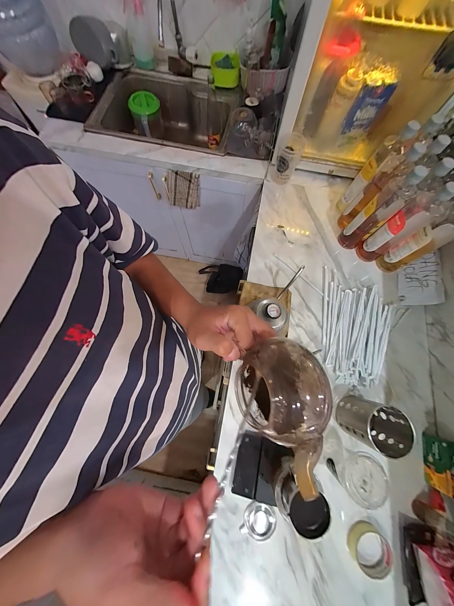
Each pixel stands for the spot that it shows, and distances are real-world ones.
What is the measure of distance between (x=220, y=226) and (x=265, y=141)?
42.0 cm

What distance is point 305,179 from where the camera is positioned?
768 mm

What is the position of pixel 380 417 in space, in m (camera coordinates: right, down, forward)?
(0.399, 0.297, 0.516)

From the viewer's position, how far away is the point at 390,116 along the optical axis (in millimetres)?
601

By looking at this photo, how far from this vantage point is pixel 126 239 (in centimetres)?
29.1

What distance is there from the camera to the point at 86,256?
0.665 ft

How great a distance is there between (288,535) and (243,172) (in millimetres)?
1083

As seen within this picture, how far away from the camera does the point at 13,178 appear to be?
15.1 cm

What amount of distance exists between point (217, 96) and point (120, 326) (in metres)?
1.15

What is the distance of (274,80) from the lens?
32.04 inches

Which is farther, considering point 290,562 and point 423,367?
point 423,367

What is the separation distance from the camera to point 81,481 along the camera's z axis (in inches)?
7.65

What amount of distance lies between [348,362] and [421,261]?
1.329 ft

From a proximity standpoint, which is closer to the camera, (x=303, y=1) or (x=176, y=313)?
(x=176, y=313)

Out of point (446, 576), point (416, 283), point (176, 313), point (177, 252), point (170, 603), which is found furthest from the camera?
point (177, 252)

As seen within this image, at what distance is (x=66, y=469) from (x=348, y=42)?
104.3cm

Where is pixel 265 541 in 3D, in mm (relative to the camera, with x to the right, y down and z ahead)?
(88, 545, 455)

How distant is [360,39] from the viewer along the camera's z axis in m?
0.54

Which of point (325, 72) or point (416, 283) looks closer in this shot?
point (325, 72)

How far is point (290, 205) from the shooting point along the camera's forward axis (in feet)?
2.44

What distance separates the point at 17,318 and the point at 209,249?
123.7 cm

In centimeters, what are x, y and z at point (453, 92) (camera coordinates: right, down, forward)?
(55.8, -51.8, 49.0)

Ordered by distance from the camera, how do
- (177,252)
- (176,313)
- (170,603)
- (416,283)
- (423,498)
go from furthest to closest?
1. (177,252)
2. (416,283)
3. (423,498)
4. (176,313)
5. (170,603)
